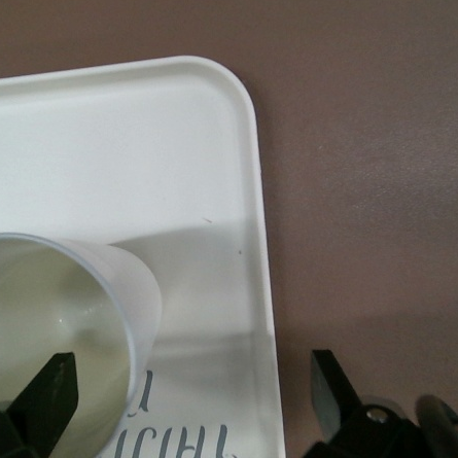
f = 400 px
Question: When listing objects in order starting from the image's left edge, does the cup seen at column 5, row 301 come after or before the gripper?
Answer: before

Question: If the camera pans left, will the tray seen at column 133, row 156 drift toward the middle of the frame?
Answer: yes

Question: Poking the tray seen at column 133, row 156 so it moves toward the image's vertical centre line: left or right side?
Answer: left

